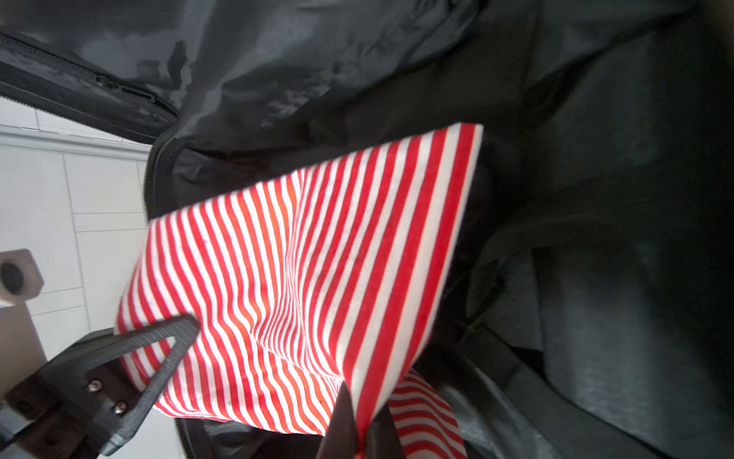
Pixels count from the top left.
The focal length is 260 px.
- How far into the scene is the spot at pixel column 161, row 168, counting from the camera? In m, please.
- 0.262 m
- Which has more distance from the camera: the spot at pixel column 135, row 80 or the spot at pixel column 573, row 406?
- The spot at pixel column 135, row 80
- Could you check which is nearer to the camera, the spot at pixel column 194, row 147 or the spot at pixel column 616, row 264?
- The spot at pixel column 616, row 264
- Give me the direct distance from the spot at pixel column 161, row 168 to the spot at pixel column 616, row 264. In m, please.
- 0.342 m
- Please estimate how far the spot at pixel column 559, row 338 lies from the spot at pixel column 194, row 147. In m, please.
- 0.300 m
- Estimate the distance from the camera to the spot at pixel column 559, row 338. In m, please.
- 0.100 m
